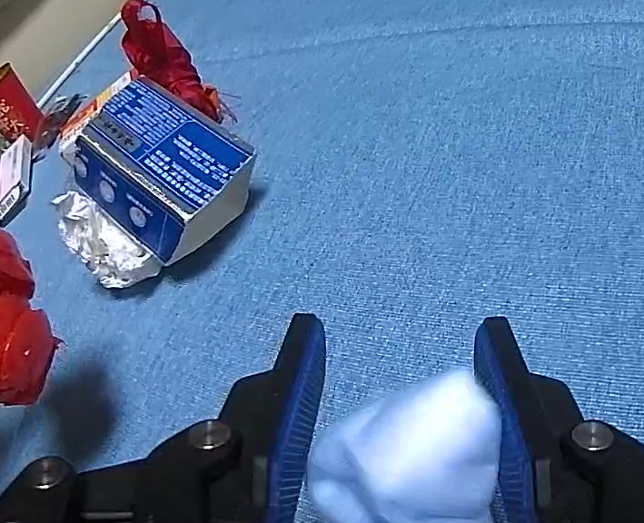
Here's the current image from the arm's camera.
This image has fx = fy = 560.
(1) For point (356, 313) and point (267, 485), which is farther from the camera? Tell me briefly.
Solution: The farther one is point (356, 313).
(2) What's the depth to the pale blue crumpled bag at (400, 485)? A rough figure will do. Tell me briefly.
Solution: Close to 3 in.
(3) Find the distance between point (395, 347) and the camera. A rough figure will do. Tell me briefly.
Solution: 8 in or so.
